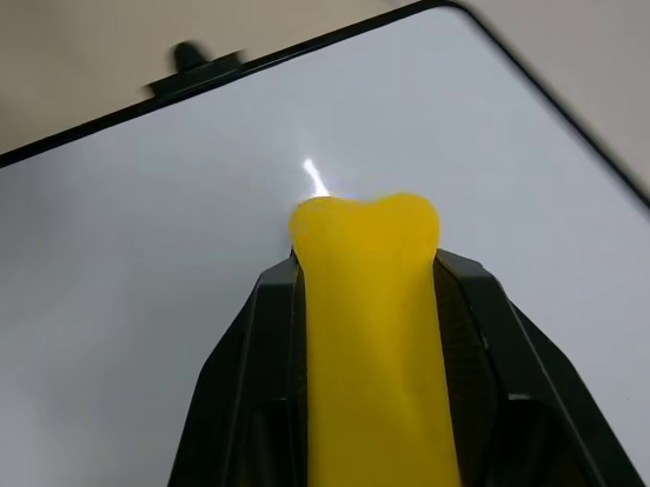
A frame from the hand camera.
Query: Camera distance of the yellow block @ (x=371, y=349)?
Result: roughly 8.6 cm
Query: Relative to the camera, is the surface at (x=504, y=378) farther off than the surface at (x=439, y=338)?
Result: no
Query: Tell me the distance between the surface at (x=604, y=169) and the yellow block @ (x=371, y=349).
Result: roughly 8.3 cm
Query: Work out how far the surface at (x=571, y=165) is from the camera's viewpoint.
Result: roughly 12.2 cm
